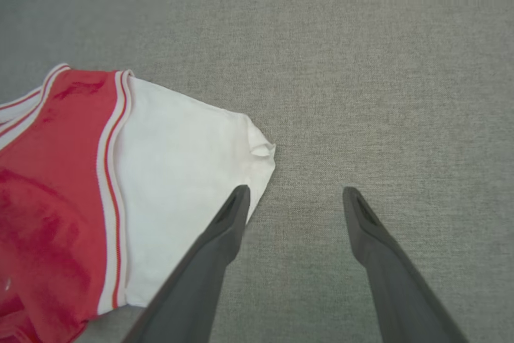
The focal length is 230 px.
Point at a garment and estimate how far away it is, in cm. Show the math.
Location: (119, 160)
Opposite edges: (128, 71), (128, 302)
Apparent span = 302 - 71 = 231 px
True span ~ 16.2 cm
Distance from the camera = focal length * true span / apparent span = 230 * 16.2 / 231 = 16.1 cm
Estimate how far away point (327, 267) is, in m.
0.133
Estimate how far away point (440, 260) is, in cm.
12.7
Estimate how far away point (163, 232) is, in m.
0.147
